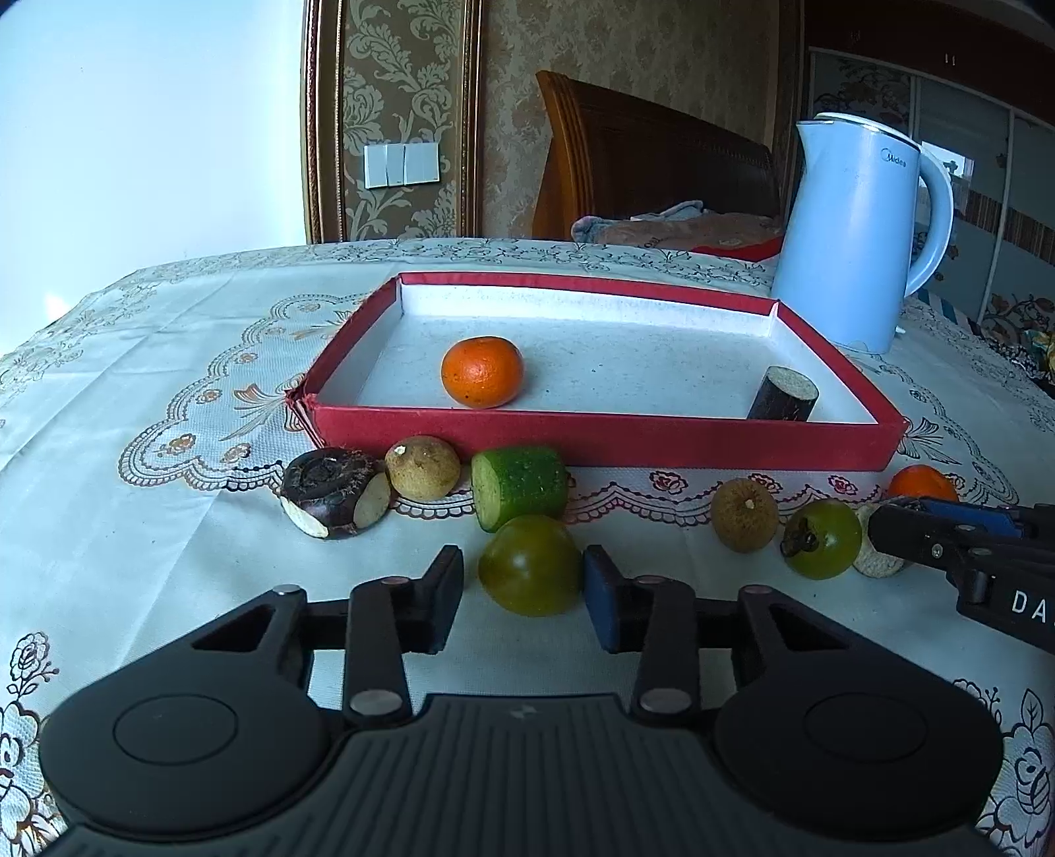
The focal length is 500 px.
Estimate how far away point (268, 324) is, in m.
0.37
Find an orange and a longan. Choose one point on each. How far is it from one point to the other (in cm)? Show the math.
Orange: at (922, 483), depth ≈ 18.3 cm
Longan: at (422, 467), depth ≈ 19.5 cm
Gap across the image ≈ 23.6 cm
Depth gap = 19.5 - 18.3 = 1.2 cm
Distance = √(gap across the image² + depth gap²) = √(23.6² + 1.2²) = 23.6 cm
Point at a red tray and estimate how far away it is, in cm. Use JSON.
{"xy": [594, 439], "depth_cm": 21.8}
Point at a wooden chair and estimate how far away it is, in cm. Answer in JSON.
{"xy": [633, 159], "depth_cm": 129.1}
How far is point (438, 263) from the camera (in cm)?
51.2
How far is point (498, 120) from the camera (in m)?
1.04
